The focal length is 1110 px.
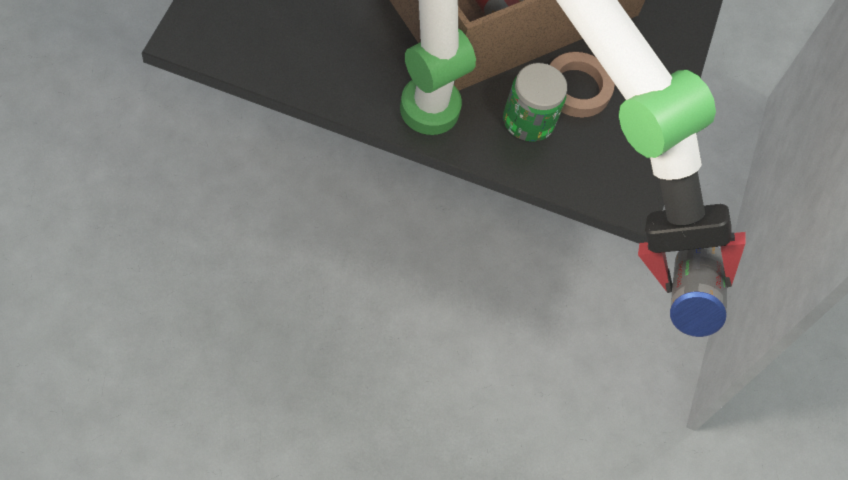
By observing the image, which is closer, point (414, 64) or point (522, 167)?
point (414, 64)

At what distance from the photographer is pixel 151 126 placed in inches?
96.20

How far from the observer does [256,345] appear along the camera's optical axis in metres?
2.241

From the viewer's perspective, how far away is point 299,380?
2.218 m

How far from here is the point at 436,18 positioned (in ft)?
5.161

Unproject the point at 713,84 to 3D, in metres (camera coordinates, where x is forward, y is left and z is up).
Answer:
(2.674, -0.697, 0.375)

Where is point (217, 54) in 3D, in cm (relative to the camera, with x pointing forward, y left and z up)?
(179.4, 33.4, 30.0)

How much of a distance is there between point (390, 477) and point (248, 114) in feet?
2.878

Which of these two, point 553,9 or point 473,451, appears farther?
point 473,451

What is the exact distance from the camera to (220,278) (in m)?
2.299

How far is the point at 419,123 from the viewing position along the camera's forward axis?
5.724 ft

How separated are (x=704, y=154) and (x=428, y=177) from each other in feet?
2.146

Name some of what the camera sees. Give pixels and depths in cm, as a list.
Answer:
- jar (535, 102): 169.5 cm

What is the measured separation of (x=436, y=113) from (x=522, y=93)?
0.142m

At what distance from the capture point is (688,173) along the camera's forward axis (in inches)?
50.08

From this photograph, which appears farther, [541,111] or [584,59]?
[584,59]

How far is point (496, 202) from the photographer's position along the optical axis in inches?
96.70

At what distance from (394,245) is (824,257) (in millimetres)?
932
